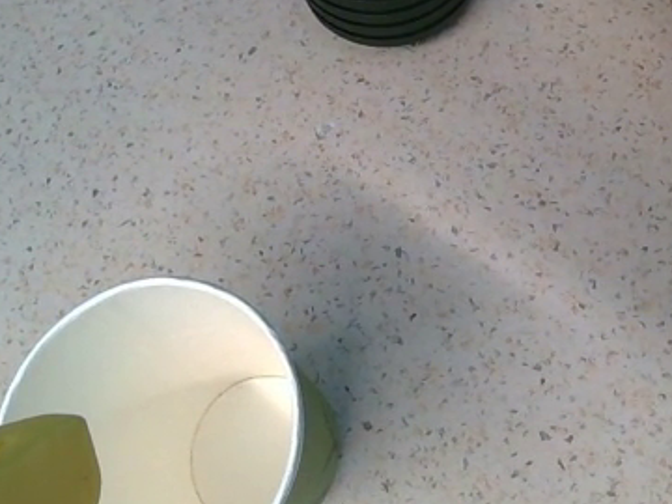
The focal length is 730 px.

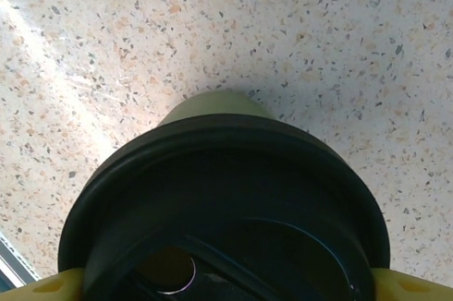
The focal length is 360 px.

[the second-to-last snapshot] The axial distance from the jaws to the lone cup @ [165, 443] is 13.7 cm.
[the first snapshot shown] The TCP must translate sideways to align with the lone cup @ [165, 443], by 9.9 cm to the left.
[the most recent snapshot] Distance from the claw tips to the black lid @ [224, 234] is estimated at 2.1 cm.
